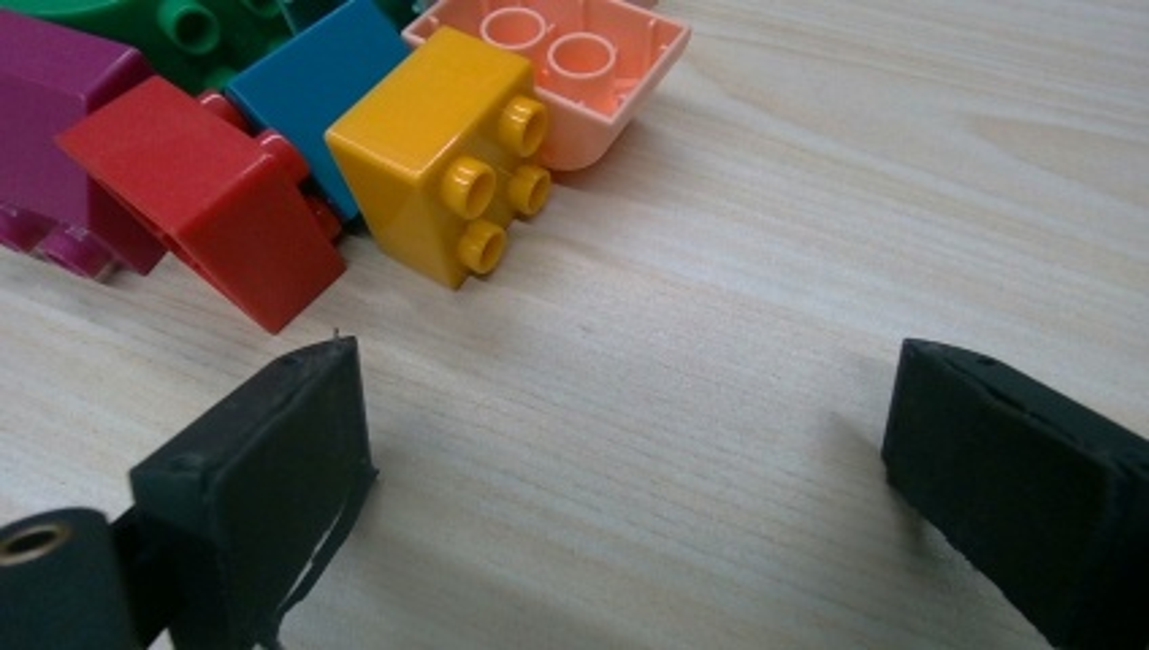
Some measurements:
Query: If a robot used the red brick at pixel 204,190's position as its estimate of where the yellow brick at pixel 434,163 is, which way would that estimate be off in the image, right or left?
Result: left
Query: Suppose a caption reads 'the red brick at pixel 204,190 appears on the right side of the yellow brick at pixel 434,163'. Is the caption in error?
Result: yes
